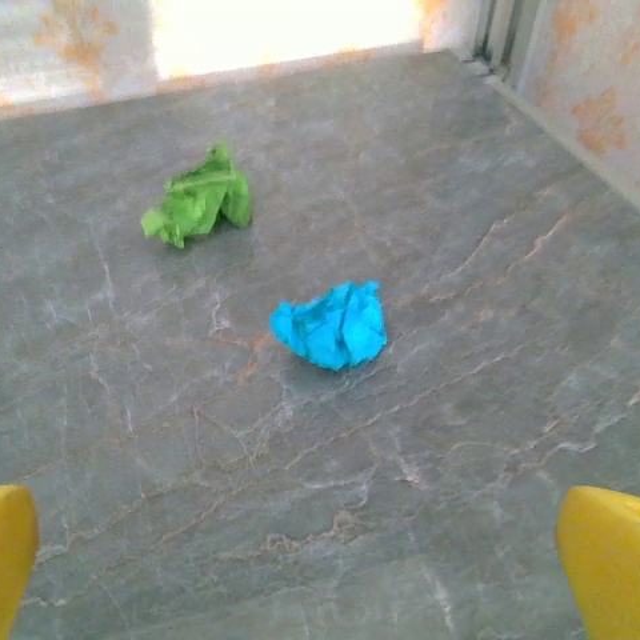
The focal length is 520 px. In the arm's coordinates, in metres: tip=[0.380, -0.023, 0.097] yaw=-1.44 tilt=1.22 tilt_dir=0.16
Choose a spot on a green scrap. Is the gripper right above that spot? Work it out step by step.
Green scrap: at (208, 192)
Where the gripper would land: (319, 625)
Error right in the image: about -0.047 m
Error up in the image: about 0.184 m
Image right, in the arm's axes = (cos(yaw), sin(yaw)) = (cos(-1.44), sin(-1.44)) = (0.130, -0.991)
Image up, in the arm's axes = (-sin(yaw), cos(yaw)) = (0.991, 0.130)
Move = error right * image right + error up * image up = -0.047 * (0.130, -0.991) + 0.184 * (0.991, 0.130) = (0.176, 0.070) m
Goal = tip + move = (0.380, -0.023) + (0.176, 0.070) = (0.556, 0.047) m
Distance to move = sqrt(0.176^2 + 0.070^2) = 0.189 m
Lined up (within 0.02 m)? 0.189 >= 0.02, so no
